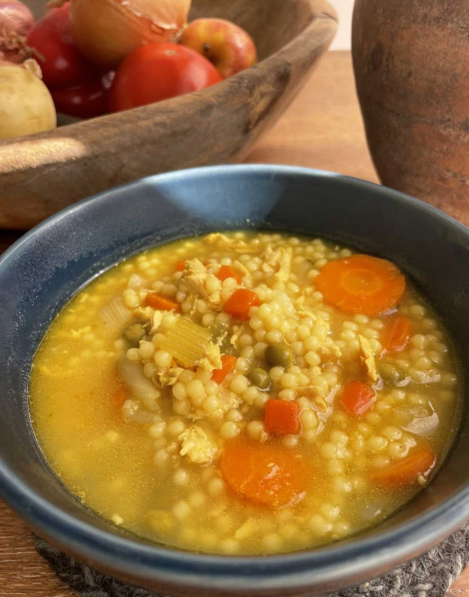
[request] What's the distance between the carrot slice seen at (x=361, y=285) and the celery slice seen at (x=187, y=341) (m)? No need to be exact.
[reply] 0.07
[request] depth of the chopped onion piece seen at (x=139, y=383)
In m, please. No need to be exact.
[reply] 0.26
[request] The carrot slice seen at (x=361, y=285) is how far from the camera (m)? No need to be exact.
[reply] 0.30
